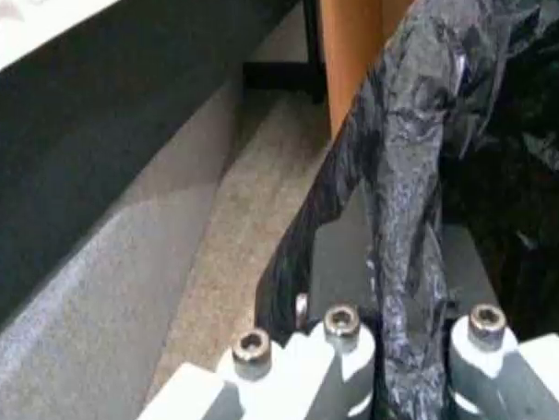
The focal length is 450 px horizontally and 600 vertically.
Q1. Order the spot at pixel [422, 39] and the spot at pixel [240, 20] by distance to the camera: which is closest?
A1. The spot at pixel [422, 39].

Q2. What's the range from the camera to the spot at pixel [361, 143]?
A2. 5 inches, roughly.

Q3. What's the 3D distance the spot at pixel [7, 94] to the spot at pixel [361, 143]?
A3. approx 9 inches

Q4. Which one is farther, camera-wise: the spot at pixel [25, 7] or the spot at pixel [133, 338]?
A4. The spot at pixel [133, 338] lies farther out.

Q5. please estimate depth for the spot at pixel [29, 175]
A5. Depth: 12 inches.

Q6. Quick one: depth of the spot at pixel [7, 94]?
A6. I'd say 11 inches.

Q7. The spot at pixel [422, 39] and the spot at pixel [25, 7]: distance?
A7. About 8 inches apart.

Q8. Next, the distance between the spot at pixel [240, 20] and the spot at pixel [133, 338].
A8. About 12 inches, straight-line.

